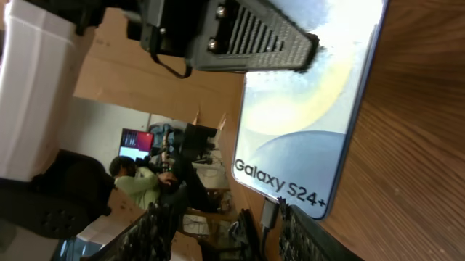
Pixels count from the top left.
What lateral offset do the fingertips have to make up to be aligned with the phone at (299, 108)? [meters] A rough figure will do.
0.04 metres right
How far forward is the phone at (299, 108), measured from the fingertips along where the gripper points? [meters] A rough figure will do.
approximately 0.07 metres
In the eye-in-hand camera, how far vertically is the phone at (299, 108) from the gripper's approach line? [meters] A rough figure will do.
0.02 metres up
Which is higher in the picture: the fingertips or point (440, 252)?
the fingertips
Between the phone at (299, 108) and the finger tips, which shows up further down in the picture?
the finger tips
